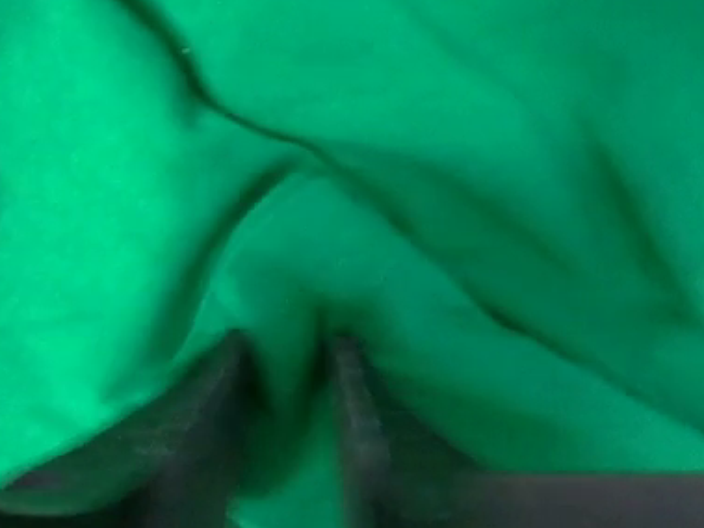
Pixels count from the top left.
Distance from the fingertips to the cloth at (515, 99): 66 mm.
